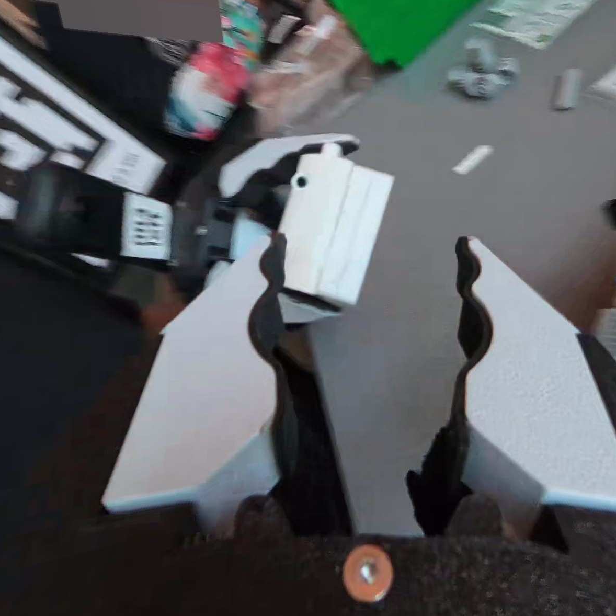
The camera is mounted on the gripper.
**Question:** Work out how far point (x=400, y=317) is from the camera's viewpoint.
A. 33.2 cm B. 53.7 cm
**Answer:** A

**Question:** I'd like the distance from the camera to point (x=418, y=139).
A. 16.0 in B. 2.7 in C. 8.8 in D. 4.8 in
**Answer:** A

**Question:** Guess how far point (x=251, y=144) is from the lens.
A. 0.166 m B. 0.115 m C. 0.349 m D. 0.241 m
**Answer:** D

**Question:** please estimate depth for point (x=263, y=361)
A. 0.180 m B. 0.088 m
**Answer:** B

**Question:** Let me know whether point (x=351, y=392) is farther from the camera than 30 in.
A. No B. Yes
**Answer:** A

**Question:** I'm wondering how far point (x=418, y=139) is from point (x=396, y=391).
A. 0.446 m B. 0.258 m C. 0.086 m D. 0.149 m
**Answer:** B

